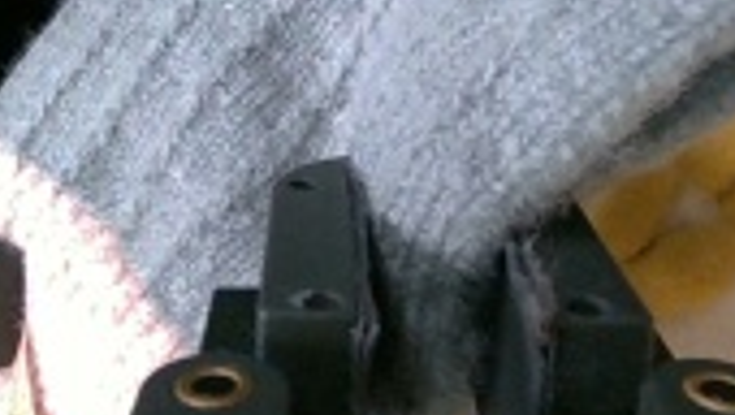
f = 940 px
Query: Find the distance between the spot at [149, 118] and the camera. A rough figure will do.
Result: 0.13 m.
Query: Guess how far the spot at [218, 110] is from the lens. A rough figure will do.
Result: Looks like 0.13 m.
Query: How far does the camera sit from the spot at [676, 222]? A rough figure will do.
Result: 0.20 m.
